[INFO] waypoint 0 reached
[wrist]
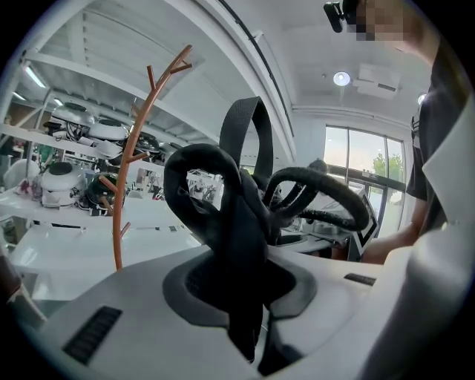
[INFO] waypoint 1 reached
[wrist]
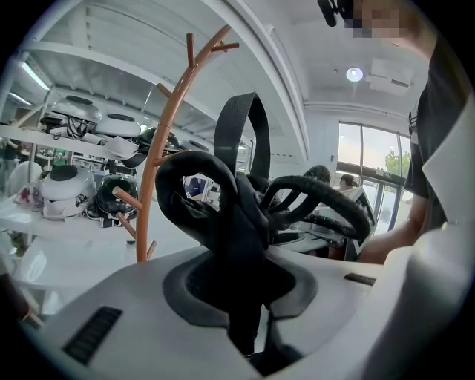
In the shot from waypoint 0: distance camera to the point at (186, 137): 1.31 m
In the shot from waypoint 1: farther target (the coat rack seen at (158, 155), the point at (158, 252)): The point at (158, 252)
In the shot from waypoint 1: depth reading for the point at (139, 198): 0.23 m
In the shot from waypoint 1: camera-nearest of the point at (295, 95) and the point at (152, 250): The point at (152, 250)
